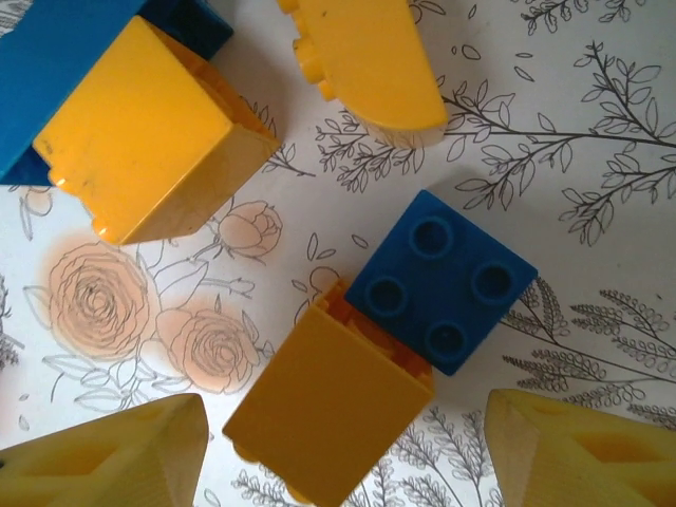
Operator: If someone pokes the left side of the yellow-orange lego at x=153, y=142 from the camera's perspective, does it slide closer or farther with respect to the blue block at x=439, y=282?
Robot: Closer
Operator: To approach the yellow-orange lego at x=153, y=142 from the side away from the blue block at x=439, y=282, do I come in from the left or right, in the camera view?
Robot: Left
